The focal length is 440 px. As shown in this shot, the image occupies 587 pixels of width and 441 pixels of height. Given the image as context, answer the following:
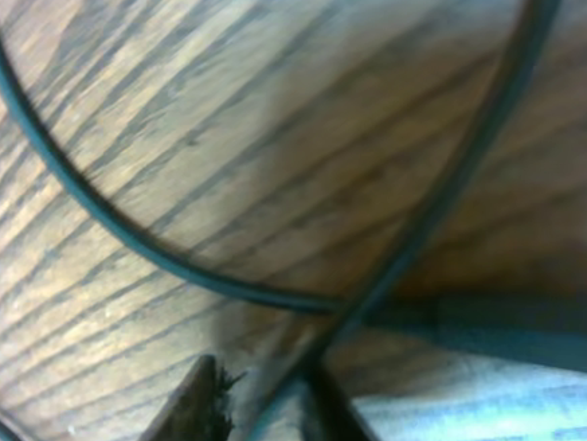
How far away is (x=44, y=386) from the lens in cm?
12.8

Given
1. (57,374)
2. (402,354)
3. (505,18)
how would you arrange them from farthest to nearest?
1. (57,374)
2. (402,354)
3. (505,18)

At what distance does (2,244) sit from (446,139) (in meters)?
0.114

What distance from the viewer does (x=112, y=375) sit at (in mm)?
117

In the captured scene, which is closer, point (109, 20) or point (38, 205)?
point (109, 20)

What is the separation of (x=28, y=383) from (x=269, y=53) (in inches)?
4.83

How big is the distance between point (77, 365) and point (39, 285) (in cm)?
2.5

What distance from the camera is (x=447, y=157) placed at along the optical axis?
0.075m

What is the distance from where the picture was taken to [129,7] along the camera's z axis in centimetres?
8.4

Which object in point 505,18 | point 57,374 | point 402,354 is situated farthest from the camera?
point 57,374

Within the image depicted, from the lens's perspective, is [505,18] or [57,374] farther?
[57,374]

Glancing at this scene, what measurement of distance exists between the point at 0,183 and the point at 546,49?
4.78 inches

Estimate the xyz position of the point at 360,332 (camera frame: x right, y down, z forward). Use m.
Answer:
(0.014, 0.023, 0.090)

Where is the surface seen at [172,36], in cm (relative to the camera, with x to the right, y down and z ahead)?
(-2.3, -3.5, 8.3)

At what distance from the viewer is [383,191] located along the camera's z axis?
0.262ft

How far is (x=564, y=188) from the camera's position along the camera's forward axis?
7.2cm

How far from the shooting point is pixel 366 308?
0.088m

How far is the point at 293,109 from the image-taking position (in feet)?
0.264

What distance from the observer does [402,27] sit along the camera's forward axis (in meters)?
0.071

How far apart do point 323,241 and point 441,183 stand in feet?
0.080

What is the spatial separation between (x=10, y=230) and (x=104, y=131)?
44 mm

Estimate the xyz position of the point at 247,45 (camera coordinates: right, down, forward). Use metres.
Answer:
(-0.008, -0.032, 0.079)

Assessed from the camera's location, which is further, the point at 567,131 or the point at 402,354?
the point at 402,354
